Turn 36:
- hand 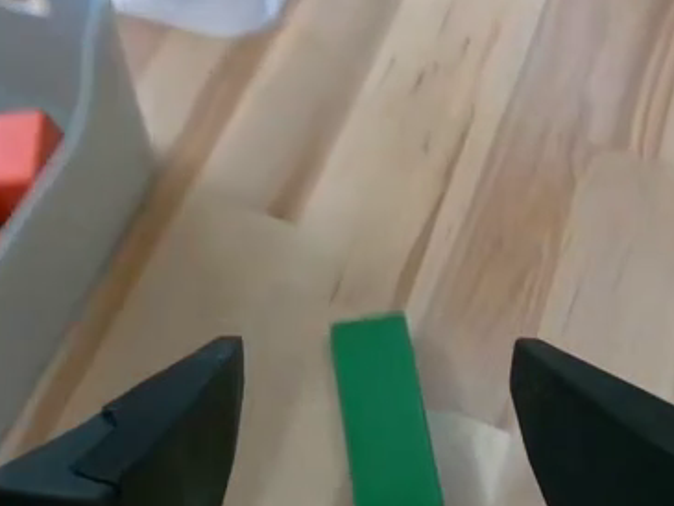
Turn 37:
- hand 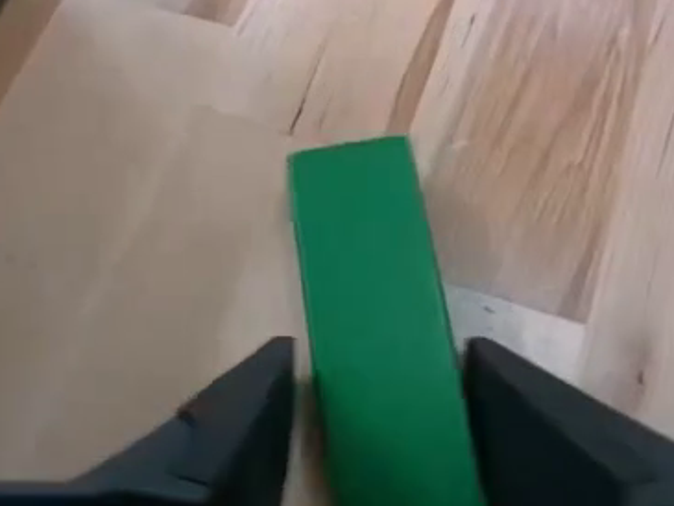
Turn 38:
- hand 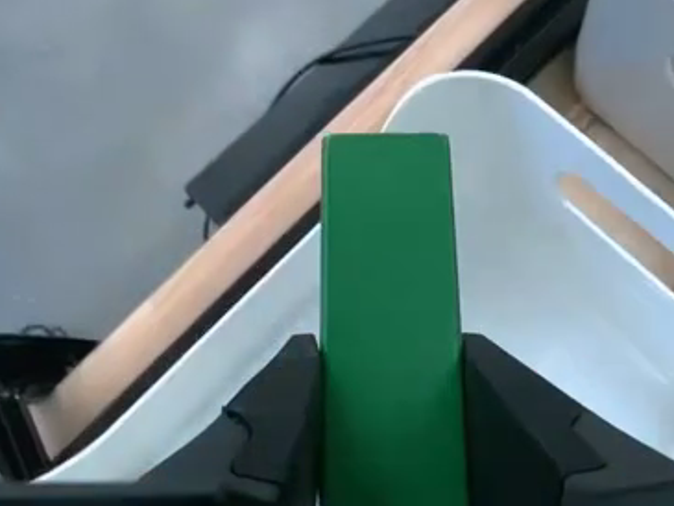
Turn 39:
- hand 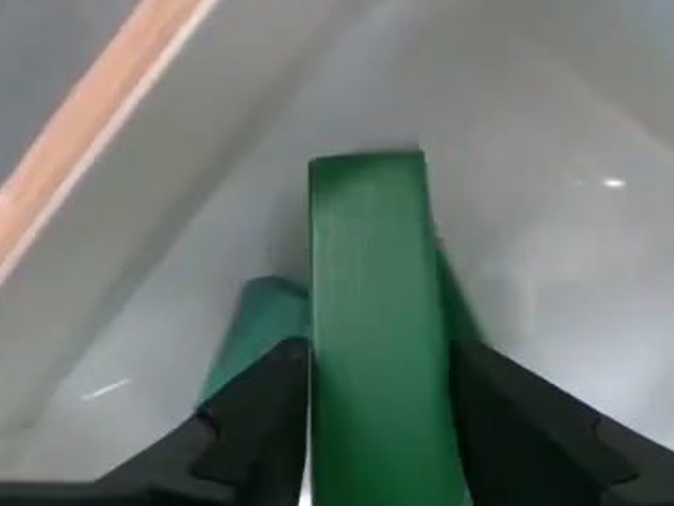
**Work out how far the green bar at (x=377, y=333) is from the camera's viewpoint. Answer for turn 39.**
about 10.2 cm

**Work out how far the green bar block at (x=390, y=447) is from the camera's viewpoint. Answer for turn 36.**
about 16.8 cm

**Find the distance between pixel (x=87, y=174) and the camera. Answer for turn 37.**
about 12.6 cm

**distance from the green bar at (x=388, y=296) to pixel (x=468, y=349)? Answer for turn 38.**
about 1.6 cm

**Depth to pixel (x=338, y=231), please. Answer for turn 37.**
about 10.4 cm

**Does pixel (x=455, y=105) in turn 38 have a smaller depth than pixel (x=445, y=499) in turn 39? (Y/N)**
N

